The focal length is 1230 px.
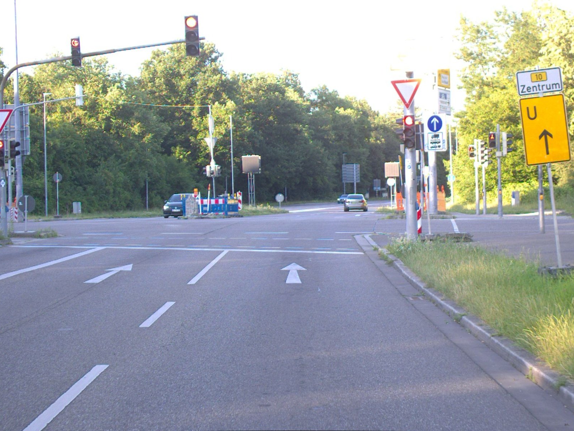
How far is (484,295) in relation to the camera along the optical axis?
14.0 meters

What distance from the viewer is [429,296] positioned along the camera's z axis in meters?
17.5

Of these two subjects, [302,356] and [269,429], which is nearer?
[269,429]

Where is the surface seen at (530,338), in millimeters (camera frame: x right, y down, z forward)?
(2174, 1090, 10999)

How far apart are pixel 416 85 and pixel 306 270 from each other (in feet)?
30.1

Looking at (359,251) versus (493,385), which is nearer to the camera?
(493,385)

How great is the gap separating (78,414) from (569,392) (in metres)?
3.47

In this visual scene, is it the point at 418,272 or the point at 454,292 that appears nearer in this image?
the point at 454,292

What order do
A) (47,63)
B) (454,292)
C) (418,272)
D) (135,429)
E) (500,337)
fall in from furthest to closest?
(47,63) > (418,272) > (454,292) > (500,337) > (135,429)

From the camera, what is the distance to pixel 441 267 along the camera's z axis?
1946 centimetres

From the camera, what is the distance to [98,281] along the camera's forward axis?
19890mm

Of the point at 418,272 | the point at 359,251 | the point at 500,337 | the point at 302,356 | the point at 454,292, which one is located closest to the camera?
the point at 302,356

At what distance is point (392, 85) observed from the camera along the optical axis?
29.9 m

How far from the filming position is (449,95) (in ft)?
186

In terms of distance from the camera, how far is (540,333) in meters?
10.5

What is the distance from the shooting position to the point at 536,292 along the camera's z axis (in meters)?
14.1

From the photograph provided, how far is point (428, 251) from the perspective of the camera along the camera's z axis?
75.0 ft

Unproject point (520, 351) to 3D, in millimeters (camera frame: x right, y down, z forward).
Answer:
(2098, 1211, 11054)

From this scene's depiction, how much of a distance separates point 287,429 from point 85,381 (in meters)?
2.54

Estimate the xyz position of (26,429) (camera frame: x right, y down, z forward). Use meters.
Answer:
(-1.66, 1.35, 7.83)

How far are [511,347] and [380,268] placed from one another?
11602 millimetres

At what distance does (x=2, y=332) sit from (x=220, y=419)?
5490 millimetres

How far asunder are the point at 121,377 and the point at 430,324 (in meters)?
4.84
